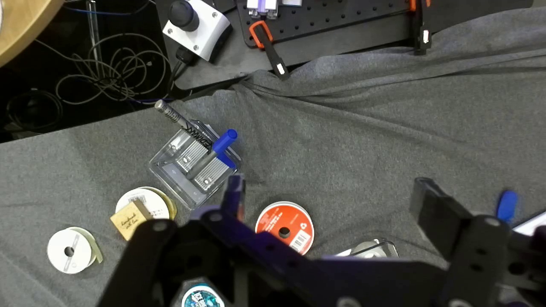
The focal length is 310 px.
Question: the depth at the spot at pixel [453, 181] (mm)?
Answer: The depth is 532 mm.

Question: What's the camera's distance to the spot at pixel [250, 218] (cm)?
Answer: Roughly 56.9 cm.

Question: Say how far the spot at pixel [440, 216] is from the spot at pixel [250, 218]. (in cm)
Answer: Somewhere around 45.7 cm.

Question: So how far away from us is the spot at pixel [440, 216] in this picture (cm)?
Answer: Its depth is about 13.5 cm.

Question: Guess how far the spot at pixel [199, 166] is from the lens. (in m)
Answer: Approximately 0.538 m.

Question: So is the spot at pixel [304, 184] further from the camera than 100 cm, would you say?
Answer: nope

